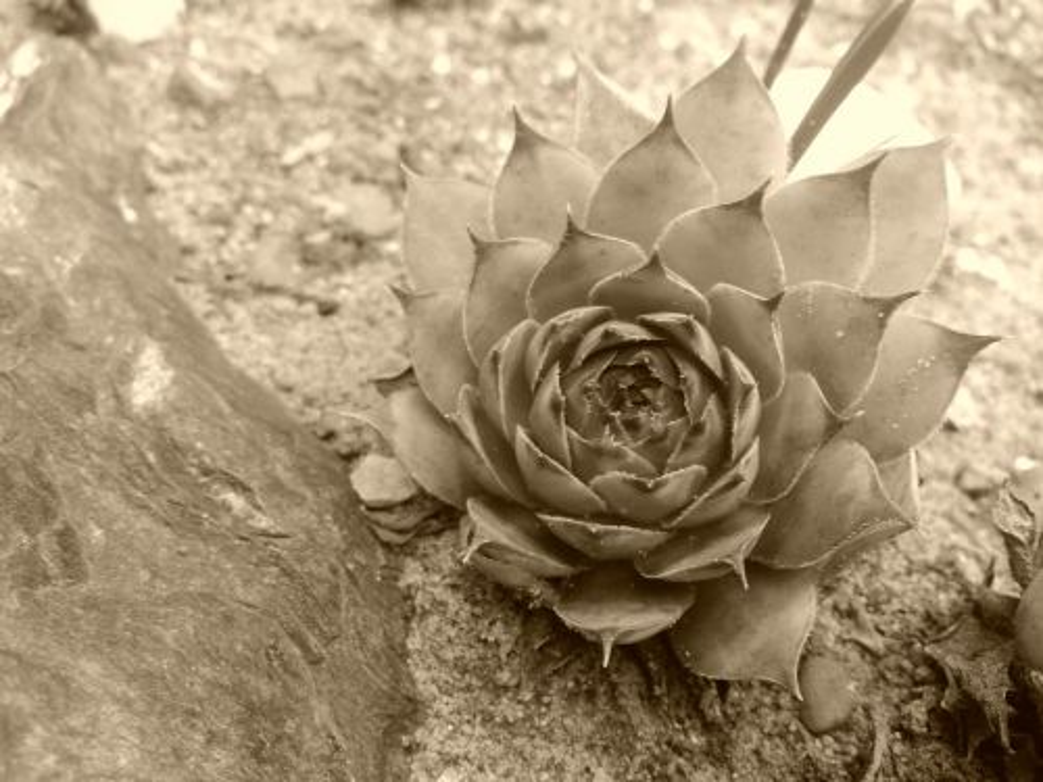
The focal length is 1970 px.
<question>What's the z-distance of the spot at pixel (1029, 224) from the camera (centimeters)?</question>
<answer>42.0 centimeters</answer>
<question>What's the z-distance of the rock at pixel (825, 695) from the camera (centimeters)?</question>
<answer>33.2 centimeters</answer>
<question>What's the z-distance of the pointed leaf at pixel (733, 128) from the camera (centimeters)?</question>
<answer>32.5 centimeters</answer>
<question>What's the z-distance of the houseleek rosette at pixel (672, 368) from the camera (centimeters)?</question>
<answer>31.1 centimeters</answer>
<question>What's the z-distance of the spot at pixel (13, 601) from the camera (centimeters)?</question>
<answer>29.6 centimeters</answer>
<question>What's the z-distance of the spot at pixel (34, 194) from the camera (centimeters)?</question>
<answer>35.2 centimeters</answer>
